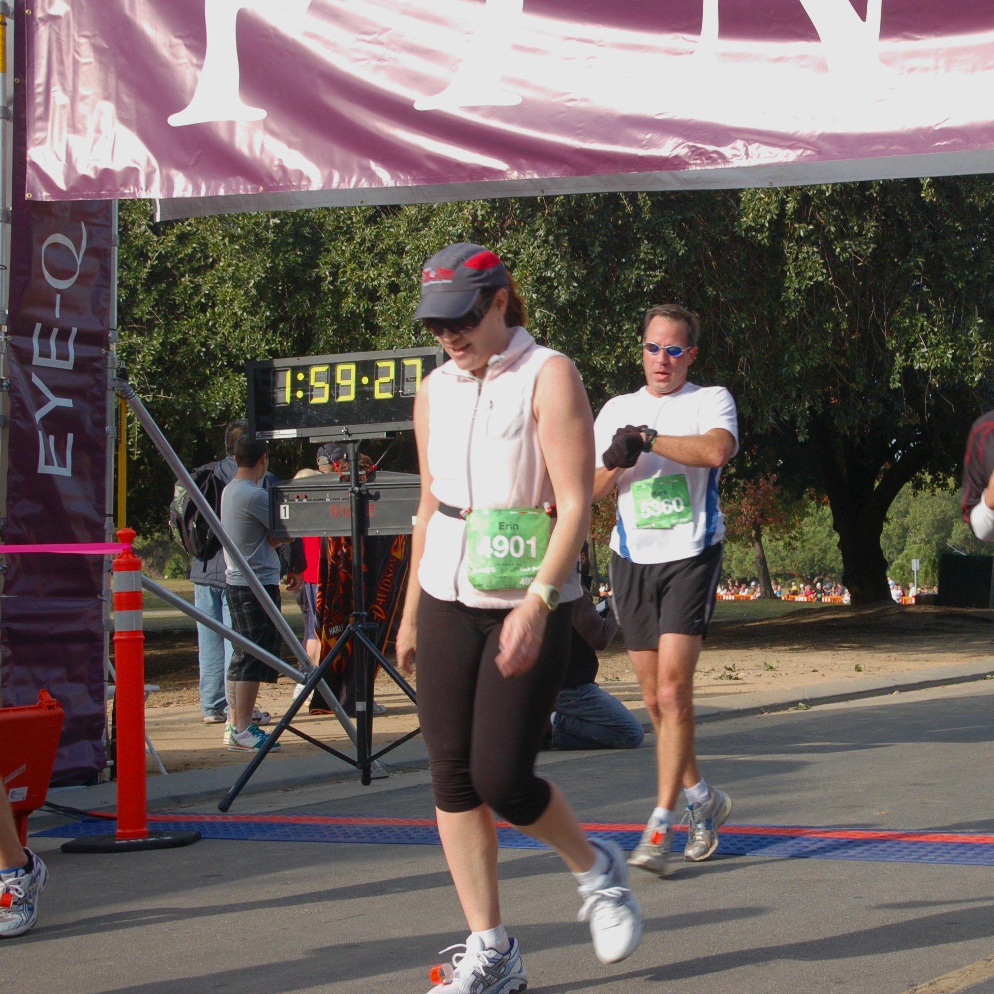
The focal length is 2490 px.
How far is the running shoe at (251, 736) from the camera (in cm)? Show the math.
Opposite edges: (229, 736), (270, 736)
True size parallel to the image plane ≈ 20.9 cm
Apparent size = 270 - 229 = 41 px
Distance from the camera = focal length · true size / apparent size = 2490 · 20.9 / 41 = 1269.3 cm
